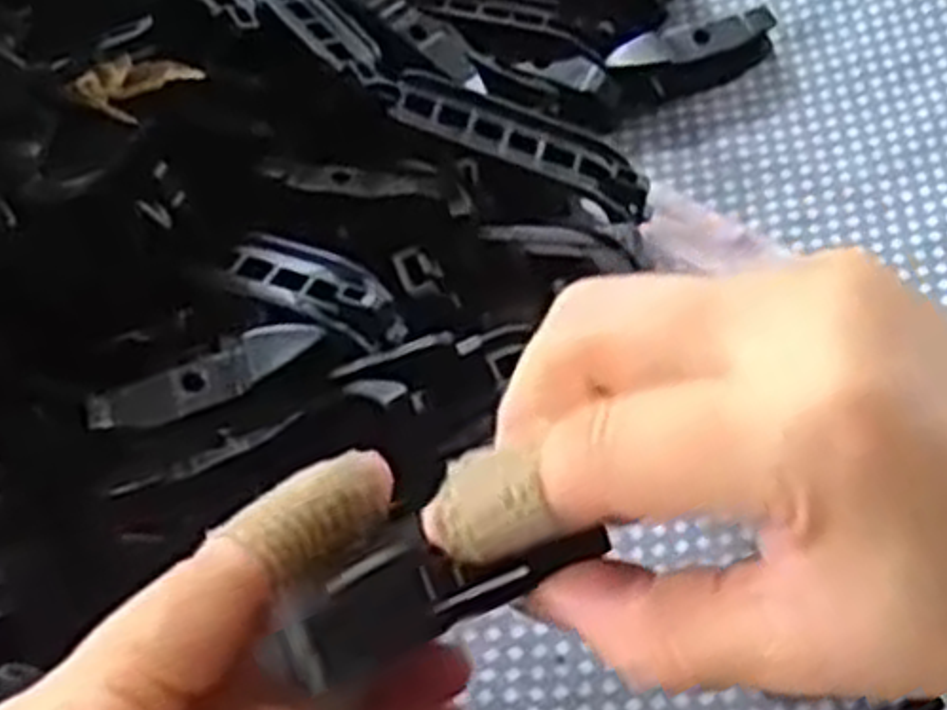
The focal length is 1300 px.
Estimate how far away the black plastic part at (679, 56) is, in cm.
37.2
